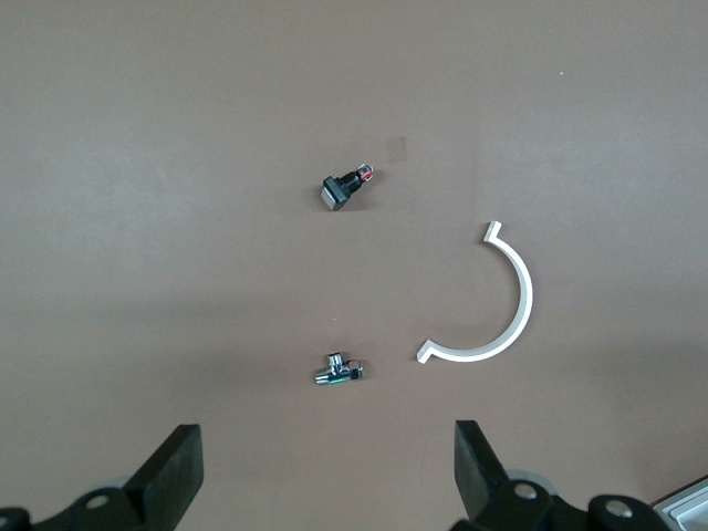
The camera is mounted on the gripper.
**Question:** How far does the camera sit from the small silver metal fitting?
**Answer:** 53.9 cm

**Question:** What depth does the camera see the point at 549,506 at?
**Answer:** 9.9 cm

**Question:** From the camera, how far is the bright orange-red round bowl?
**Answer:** I don't see the bright orange-red round bowl anywhere in the frame.

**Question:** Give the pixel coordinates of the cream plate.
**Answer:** This image doesn't seem to have a cream plate in it.

